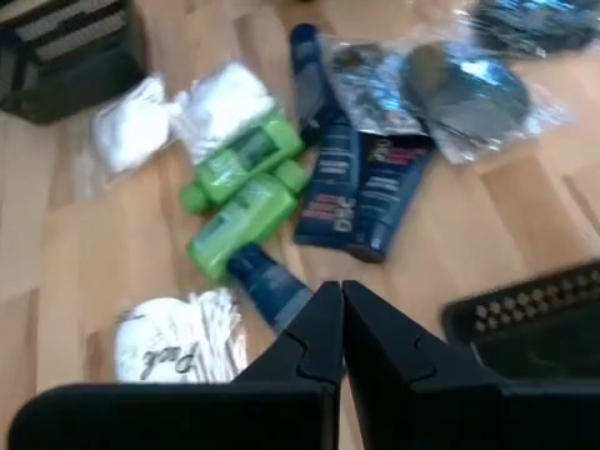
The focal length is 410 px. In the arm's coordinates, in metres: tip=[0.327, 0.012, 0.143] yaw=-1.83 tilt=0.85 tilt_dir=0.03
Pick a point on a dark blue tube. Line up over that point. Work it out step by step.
Dark blue tube: at (398, 155)
Where the gripper would land: (405, 361)
Gap right in the image ~ 0.010 m
Gap up in the image ~ 0.132 m
Image right, in the arm's axes = (cos(yaw), sin(yaw)) = (cos(-1.83), sin(-1.83)) = (-0.256, -0.967)
Image up, in the arm's axes = (-sin(yaw), cos(yaw)) = (0.967, -0.256)
Move = gap right * image right + gap up * image up = 0.010 * (-0.256, -0.967) + 0.132 * (0.967, -0.256) = (0.125, -0.043) m
New position = tip + move = (0.327, 0.012) + (0.125, -0.043) = (0.452, -0.031) m
Length of the move = sqrt(0.125**2 + (-0.043)**2) = 0.132 m
Lined up before the move (within 0.02 m)? 0.132 >= 0.02, so no
